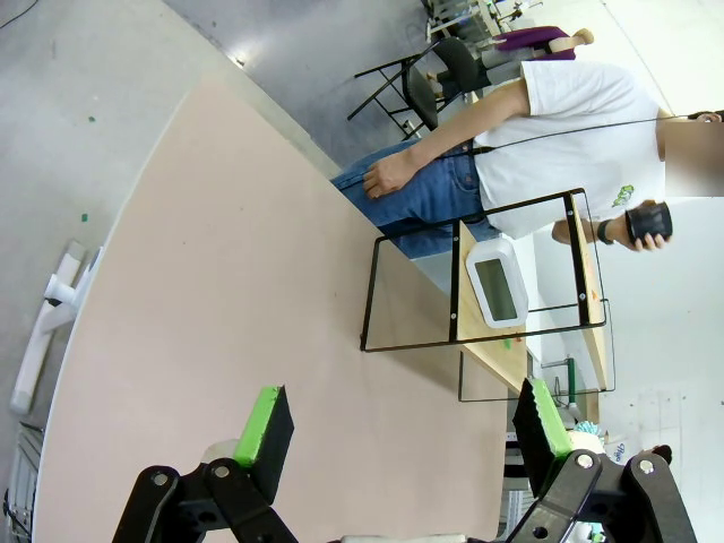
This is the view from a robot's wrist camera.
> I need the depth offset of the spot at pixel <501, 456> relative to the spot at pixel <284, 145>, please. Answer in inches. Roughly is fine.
22 inches.
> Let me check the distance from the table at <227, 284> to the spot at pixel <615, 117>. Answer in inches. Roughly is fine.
31 inches.
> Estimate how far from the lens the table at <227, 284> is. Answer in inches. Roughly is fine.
17 inches.
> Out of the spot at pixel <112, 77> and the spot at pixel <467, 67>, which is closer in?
The spot at pixel <112, 77>.
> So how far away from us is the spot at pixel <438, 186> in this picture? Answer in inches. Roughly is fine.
35 inches.
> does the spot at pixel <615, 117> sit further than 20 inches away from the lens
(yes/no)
Yes.
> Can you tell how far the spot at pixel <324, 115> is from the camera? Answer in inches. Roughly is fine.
89 inches.
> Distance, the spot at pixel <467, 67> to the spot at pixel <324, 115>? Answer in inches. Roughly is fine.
38 inches.
